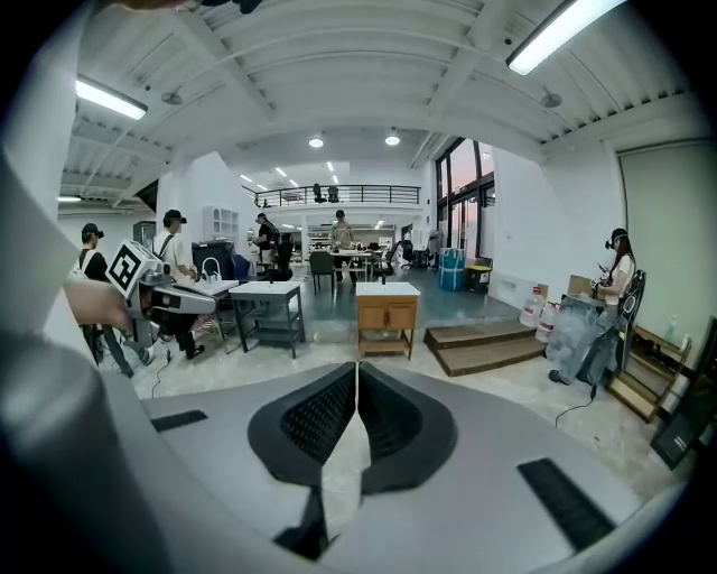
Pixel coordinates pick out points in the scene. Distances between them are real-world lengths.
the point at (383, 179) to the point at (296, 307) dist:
7098 millimetres
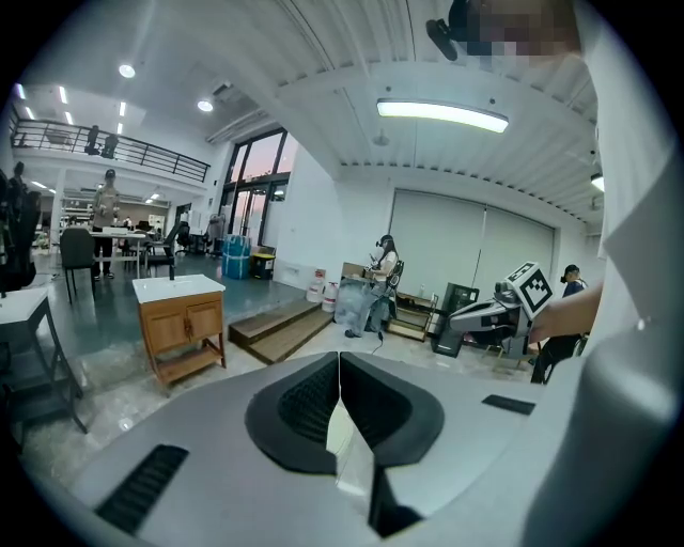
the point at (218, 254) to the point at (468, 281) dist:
6697 millimetres
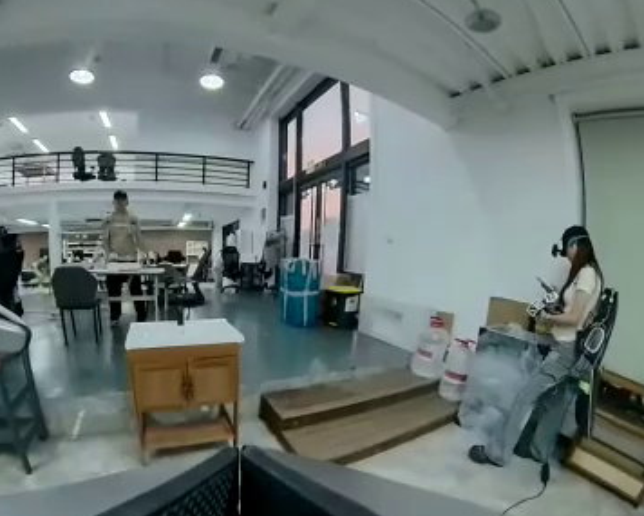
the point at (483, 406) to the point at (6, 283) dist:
4062 millimetres
